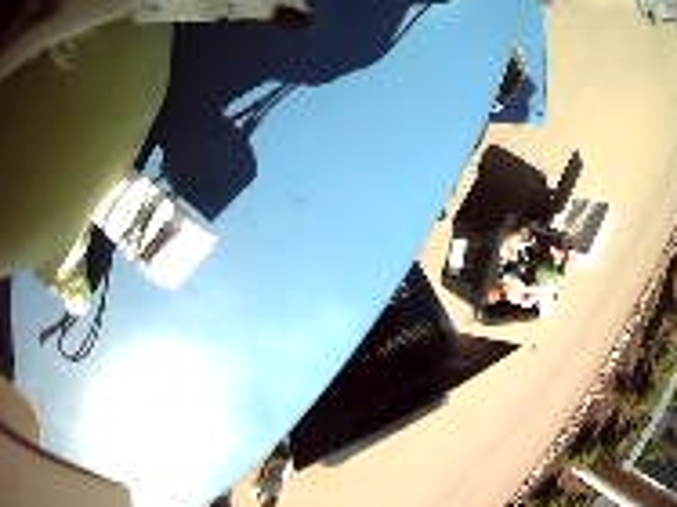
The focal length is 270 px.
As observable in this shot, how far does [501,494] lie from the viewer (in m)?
2.300

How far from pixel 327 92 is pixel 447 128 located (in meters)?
0.073

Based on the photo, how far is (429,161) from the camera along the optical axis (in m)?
0.150

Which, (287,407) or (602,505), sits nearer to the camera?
(287,407)

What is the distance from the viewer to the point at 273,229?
5.35 inches

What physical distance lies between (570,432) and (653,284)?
3.043 meters

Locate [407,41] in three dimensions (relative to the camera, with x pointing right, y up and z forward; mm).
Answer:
(29, 119, 129)

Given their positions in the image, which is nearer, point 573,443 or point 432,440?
point 432,440

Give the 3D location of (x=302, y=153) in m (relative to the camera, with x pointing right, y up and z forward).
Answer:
(-0.019, 0.047, 0.131)

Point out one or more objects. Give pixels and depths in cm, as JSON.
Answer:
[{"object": "blue table", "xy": [367, 193], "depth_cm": 14.5}, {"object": "ground", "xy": [620, 146], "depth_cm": 148.5}]

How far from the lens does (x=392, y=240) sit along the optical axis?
0.511 feet

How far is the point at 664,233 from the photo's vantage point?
2557mm

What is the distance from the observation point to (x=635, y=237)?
1976 millimetres

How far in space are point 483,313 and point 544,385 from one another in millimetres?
1959

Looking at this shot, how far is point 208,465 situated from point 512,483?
4246 millimetres

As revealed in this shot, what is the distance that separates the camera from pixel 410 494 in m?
1.512

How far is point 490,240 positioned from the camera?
2.527 ft
